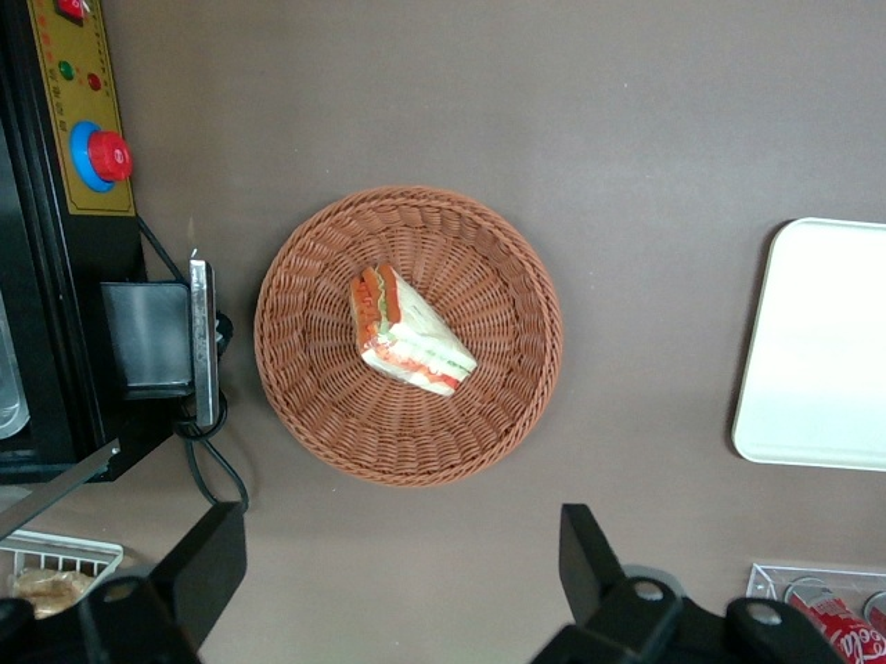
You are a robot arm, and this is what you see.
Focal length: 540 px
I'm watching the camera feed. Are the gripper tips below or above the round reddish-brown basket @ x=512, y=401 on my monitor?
The gripper tips appear below the round reddish-brown basket @ x=512, y=401 in the image.
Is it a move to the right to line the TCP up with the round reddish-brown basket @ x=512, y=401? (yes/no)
Yes
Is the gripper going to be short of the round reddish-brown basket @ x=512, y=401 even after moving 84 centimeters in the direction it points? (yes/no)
No
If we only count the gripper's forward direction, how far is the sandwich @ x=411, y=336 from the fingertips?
Looks like 0.281 meters.
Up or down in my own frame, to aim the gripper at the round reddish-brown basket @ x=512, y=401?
It's down in the gripper's frame.
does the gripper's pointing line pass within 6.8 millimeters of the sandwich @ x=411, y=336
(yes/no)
No
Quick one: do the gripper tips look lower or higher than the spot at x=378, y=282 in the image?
In the image, the gripper tips appear lower than the spot at x=378, y=282.
